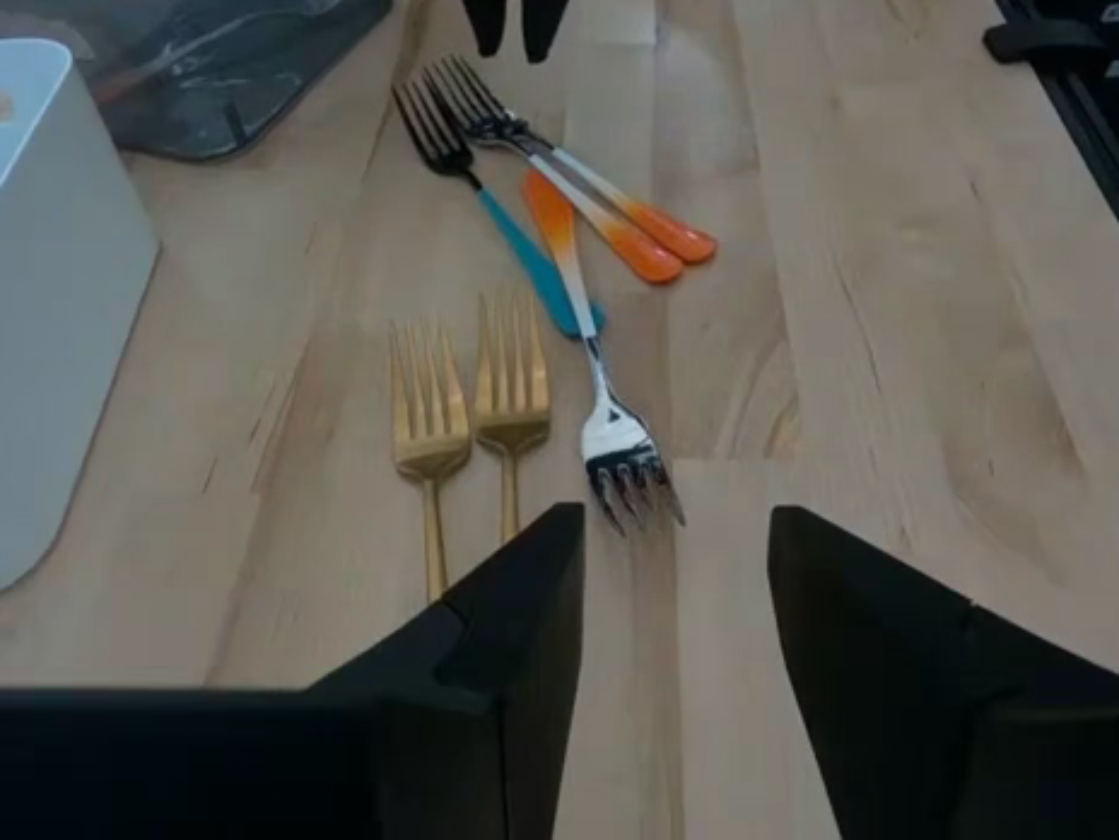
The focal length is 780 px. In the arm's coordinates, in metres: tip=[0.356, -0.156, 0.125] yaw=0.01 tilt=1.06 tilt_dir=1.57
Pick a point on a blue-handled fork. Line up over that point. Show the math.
Blue-handled fork: pixel (512, 232)
Spot straight below the gripper: (654, 797)
Gap right in the image: about -0.054 m
Gap up in the image: about 0.219 m
Image right, in the arm's axes = (cos(yaw), sin(yaw)) = (cos(0.01), sin(0.01)) = (1.000, 0.010)
Image up, in the arm's axes = (-sin(yaw), cos(yaw)) = (-0.010, 1.000)
Move = gap right * image right + gap up * image up = -0.054 * (1.000, 0.010) + 0.219 * (-0.010, 1.000) = (-0.056, 0.218) m
Goal = tip + move = (0.356, -0.156) + (-0.056, 0.218) = (0.300, 0.062) m
Distance to move = sqrt((-0.056)^2 + 0.218^2) = 0.225 m
Lined up to begin with (within 0.02 m)? 0.225 >= 0.02, so no
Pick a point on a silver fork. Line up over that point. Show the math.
Silver fork: pixel (611, 445)
Spot straight below the gripper: (654, 797)
Gap right in the image: about -0.012 m
Gap up in the image: about 0.109 m
Image right, in the arm's axes = (cos(yaw), sin(yaw)) = (cos(0.01), sin(0.01)) = (1.000, 0.010)
Image up, in the arm's axes = (-sin(yaw), cos(yaw)) = (-0.010, 1.000)
Move = gap right * image right + gap up * image up = -0.012 * (1.000, 0.010) + 0.109 * (-0.010, 1.000) = (-0.013, 0.109) m
Goal = tip + move = (0.356, -0.156) + (-0.013, 0.109) = (0.343, -0.047) m
Distance to move = sqrt((-0.013)^2 + 0.109^2) = 0.110 m
Lined up to begin with (within 0.02 m)? 0.110 >= 0.02, so no
